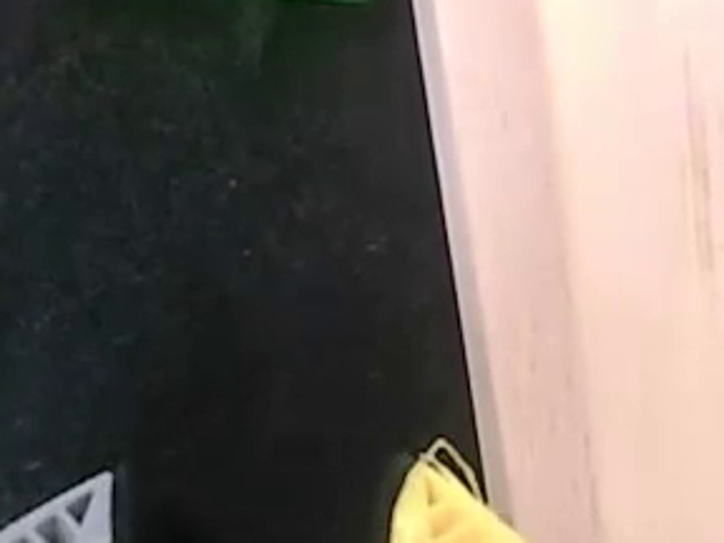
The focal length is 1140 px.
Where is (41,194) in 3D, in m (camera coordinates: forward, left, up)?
(0.121, 0.035, 0.008)

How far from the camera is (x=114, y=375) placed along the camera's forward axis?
123mm

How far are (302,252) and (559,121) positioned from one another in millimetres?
31

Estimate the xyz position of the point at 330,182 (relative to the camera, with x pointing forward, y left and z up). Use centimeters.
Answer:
(12.8, 0.4, 1.0)

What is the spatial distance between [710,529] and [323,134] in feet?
0.205

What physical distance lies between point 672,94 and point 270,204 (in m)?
0.046

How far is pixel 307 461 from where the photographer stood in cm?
12.8

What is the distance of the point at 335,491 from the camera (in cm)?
12.9

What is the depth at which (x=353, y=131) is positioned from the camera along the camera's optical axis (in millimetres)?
128

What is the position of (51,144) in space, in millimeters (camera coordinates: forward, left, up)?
(122, 34, 14)

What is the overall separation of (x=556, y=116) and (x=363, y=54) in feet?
0.073

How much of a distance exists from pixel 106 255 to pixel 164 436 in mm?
21

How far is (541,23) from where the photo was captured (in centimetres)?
13.1

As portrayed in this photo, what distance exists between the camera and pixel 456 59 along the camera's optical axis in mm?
124

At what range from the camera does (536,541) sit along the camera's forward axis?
0.126 metres

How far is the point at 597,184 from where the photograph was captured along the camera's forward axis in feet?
0.434

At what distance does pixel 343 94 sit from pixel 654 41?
0.113 ft

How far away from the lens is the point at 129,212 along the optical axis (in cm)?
12.3
